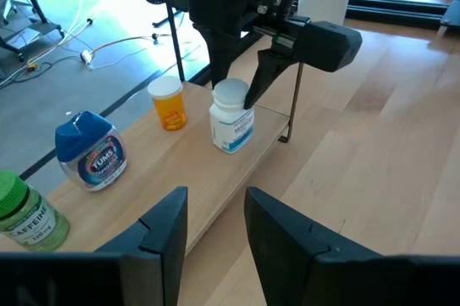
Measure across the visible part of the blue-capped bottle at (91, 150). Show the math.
Physical size ≈ 6.4 cm
Edges: (63, 169), (116, 134)
Size in the image = √((116 − 63)² + (169 − 134)²) = 64 px
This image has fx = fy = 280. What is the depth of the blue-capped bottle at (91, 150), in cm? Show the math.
Depth = focal length × physical size / size in the image = 280 × 6.4 / 64 = 28.0 cm
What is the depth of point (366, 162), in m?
0.364
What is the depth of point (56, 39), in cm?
295.6
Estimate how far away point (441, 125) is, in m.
0.385
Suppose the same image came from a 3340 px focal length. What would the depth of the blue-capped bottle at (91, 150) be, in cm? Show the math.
Depth = focal length × physical size / size in the image = 3340 × 6.4 / 64 = 334.0 cm
